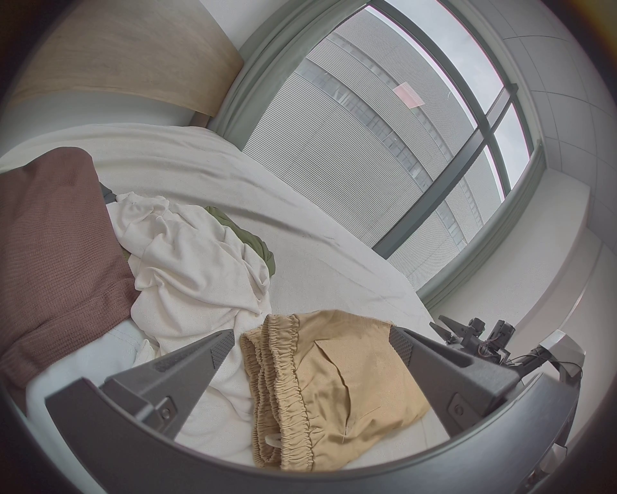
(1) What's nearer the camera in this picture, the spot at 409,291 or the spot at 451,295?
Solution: spot at 409,291
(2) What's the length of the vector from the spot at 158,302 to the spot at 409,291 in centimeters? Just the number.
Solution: 124.6
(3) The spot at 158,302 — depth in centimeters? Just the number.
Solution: 10.7
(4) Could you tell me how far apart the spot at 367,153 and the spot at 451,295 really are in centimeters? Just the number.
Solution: 172.9
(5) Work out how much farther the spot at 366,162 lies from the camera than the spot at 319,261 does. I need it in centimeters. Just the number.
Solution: 61.5
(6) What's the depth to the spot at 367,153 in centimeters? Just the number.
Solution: 104.5
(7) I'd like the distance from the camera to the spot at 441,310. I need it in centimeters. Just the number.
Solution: 147.9
